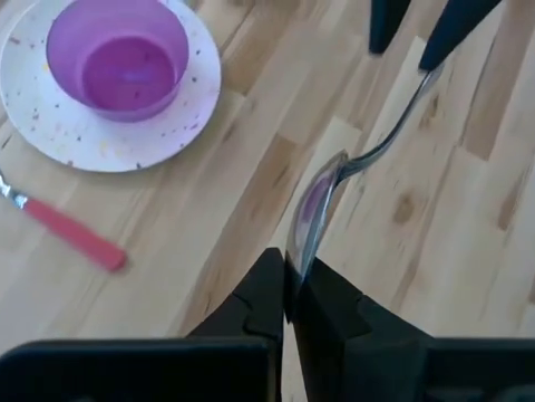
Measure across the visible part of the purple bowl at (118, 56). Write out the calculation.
Actual span ≈ 11.9 cm
Edge pixels: (48, 60), (187, 60)
Span in pixels = 187 - 48 = 139 px
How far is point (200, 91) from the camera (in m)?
0.35
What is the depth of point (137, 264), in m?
0.31
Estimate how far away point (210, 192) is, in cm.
33.3
